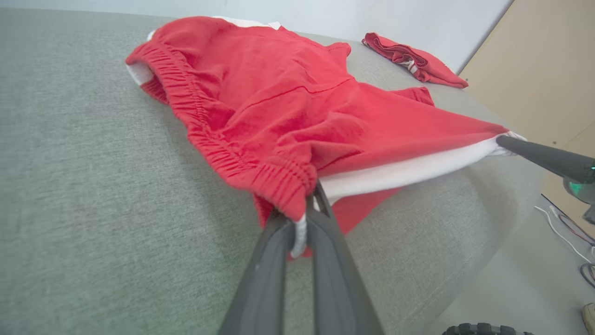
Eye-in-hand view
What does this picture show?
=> A red and white garment is being held by dark robot grippers above a grey surface, with a folded red cloth lying behind it.
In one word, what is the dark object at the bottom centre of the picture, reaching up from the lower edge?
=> Gripper
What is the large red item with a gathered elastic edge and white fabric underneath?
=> It is a piece of clothing.
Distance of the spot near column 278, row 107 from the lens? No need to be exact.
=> Approximately 18 cm.
